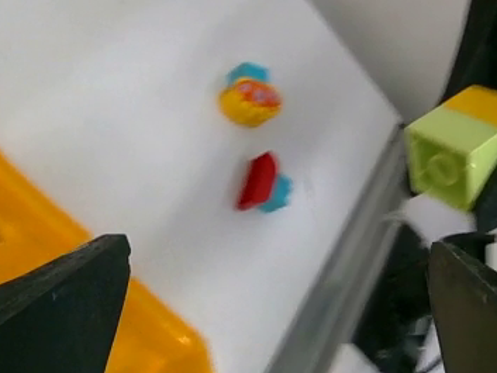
1. Is the rectangular light green brick @ (455, 149)'s width bigger than 6 cm?
No
